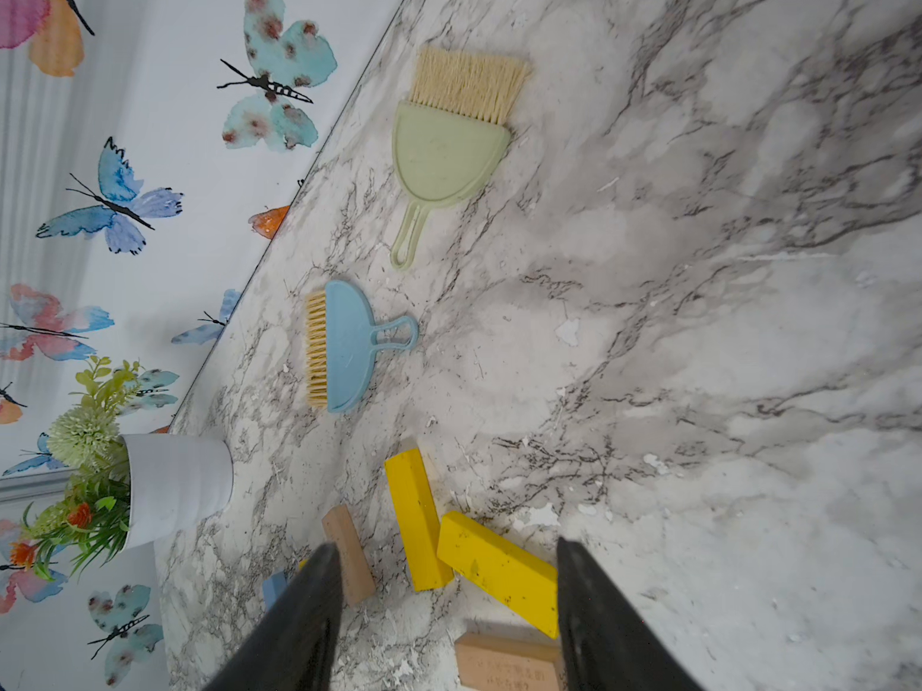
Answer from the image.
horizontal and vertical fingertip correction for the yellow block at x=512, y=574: 2 in right, 6 in down
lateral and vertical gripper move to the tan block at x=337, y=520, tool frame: 4 in left, 8 in down
